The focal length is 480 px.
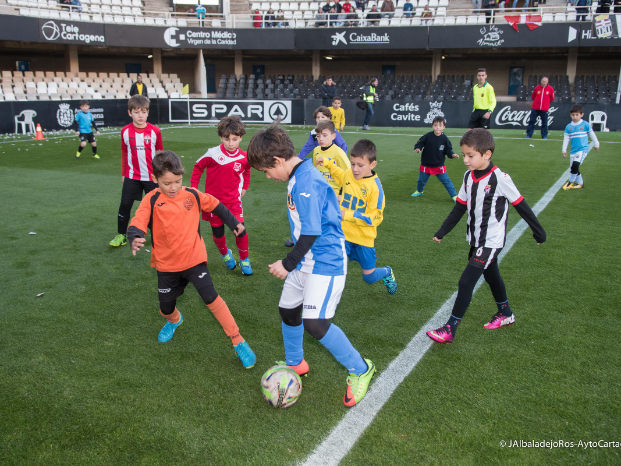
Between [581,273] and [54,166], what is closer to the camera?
[581,273]

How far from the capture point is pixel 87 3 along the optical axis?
94.5 feet

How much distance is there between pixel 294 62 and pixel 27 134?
21.1 m

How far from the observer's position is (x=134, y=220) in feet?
11.6

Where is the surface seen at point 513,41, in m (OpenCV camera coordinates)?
(11.10, -10.52, 26.44)

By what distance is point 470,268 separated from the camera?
13.0 feet

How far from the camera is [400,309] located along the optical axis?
4.66 meters

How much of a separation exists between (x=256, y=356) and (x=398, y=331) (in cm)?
128

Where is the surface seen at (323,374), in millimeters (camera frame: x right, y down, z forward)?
(96, 1065, 3614)

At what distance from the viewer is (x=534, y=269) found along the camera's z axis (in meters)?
5.57

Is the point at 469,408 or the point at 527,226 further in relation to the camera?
the point at 527,226

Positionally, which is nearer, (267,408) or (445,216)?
(267,408)

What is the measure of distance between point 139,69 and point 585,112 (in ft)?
94.9

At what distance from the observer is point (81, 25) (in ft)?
83.8

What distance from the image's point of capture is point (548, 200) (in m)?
8.82

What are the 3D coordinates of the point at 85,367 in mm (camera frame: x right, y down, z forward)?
(-1740, 1036, 3665)

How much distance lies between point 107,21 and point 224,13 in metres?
7.99

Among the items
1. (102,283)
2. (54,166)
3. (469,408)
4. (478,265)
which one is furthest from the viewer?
(54,166)

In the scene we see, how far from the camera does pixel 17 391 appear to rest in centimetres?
335

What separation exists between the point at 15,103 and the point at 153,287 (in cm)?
1820

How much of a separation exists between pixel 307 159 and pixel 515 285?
3200mm

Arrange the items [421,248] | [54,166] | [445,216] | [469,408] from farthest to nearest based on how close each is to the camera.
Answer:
[54,166] > [445,216] > [421,248] > [469,408]

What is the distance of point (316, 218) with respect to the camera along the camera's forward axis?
2884mm
